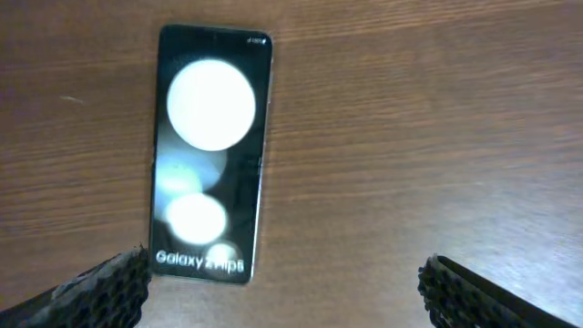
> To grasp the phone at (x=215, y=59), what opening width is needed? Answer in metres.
0.071
